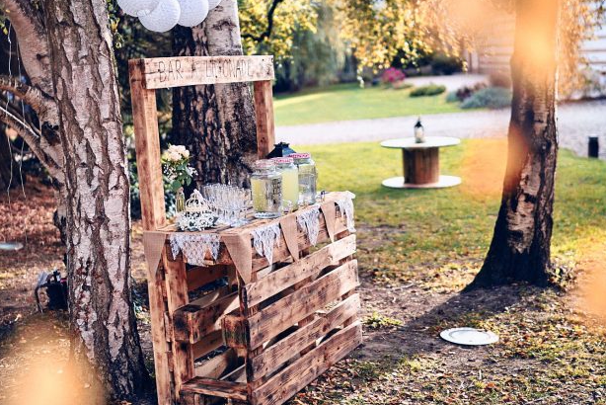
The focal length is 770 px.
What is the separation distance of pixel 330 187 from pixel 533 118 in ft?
20.3

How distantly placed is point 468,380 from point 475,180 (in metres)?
7.97

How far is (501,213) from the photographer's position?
6950 millimetres

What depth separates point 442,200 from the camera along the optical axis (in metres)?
11.3

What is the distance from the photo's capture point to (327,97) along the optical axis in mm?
29517

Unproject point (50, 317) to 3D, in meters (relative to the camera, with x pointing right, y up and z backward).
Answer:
(-2.19, -1.00, -6.61)

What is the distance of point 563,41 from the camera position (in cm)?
879

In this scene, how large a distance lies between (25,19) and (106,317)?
2.73 meters

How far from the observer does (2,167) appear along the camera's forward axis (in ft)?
39.7

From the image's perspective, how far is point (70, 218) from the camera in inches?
184

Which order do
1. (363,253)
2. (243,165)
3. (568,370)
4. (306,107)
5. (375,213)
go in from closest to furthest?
(568,370)
(243,165)
(363,253)
(375,213)
(306,107)

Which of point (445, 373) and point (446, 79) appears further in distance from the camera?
point (446, 79)

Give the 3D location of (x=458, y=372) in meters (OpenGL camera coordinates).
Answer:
(1.03, -1.13, -5.19)

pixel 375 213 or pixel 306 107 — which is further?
pixel 306 107

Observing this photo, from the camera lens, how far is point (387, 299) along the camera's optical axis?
274 inches

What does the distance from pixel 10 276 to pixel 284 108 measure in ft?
63.9

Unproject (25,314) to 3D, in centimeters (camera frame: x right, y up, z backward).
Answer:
(-249, -101, -681)

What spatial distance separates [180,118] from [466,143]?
10.6m

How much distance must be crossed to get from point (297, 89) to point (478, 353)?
29.0 m

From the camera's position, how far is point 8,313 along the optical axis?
22.7 ft

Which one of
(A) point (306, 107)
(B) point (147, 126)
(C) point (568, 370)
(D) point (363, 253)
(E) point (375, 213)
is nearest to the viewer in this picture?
(B) point (147, 126)

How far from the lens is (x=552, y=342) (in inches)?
223

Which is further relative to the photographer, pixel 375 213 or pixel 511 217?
pixel 375 213
